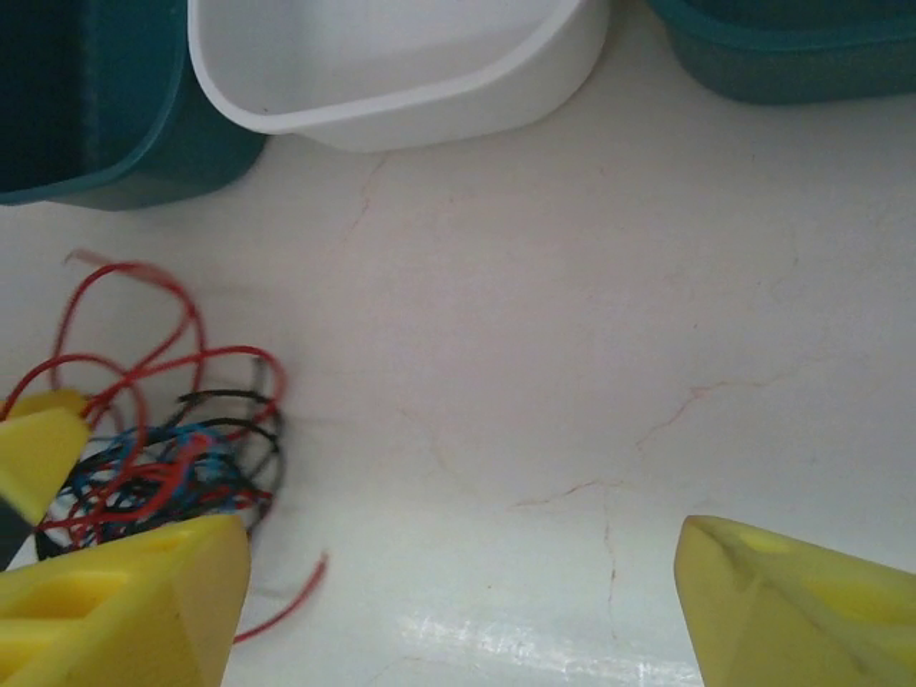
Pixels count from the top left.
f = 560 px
If this photo were printed as a transparency, would the teal bin at (109, 125) appear on the right or left when viewed face-down? right
For a narrow frame that holds only half the photo, right or left, which half should go in so the part of the teal bin at (109, 125) is excluded? right
